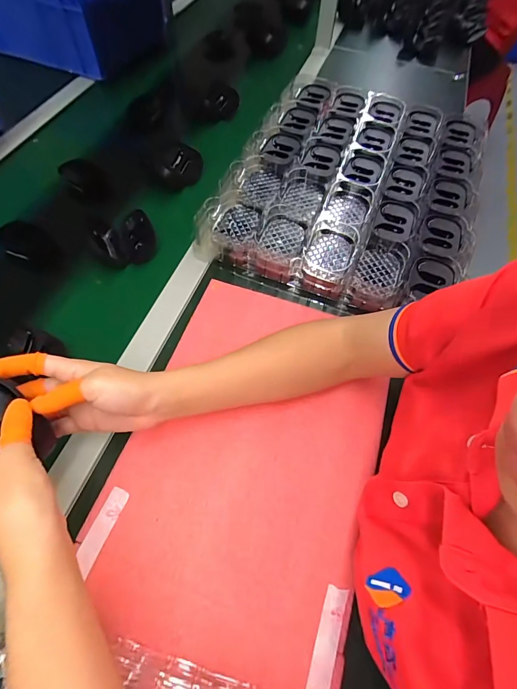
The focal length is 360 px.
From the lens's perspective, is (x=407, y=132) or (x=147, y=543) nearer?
(x=147, y=543)

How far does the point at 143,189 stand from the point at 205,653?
0.675m

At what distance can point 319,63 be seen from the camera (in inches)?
40.08

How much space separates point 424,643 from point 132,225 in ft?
1.908

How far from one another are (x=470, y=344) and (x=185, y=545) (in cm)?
31.8

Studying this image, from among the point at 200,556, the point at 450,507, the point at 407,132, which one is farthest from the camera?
the point at 407,132

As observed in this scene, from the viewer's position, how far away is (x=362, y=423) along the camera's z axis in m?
0.421

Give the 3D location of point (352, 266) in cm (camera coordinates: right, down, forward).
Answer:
(13.5, -11.3, 52.3)

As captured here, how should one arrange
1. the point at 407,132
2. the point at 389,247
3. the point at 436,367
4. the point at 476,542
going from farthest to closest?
the point at 407,132, the point at 389,247, the point at 436,367, the point at 476,542

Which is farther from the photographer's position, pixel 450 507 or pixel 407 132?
pixel 407 132

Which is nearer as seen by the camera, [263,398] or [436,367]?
[436,367]

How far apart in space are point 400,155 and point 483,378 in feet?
1.747

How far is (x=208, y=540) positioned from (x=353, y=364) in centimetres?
23.7

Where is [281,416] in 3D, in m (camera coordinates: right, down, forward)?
(0.027, 0.085, 0.432)

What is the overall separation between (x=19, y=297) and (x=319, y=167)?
525 millimetres

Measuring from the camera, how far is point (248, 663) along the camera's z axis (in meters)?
0.317

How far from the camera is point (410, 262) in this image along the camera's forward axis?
1.685 ft

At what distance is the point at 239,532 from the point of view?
0.369 meters

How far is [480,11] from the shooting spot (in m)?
1.211

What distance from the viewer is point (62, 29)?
2.422 ft

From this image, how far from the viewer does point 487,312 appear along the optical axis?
10.50 inches

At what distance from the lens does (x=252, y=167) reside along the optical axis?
612mm

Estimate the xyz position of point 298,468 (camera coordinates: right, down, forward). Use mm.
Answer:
(44, 138, 405)
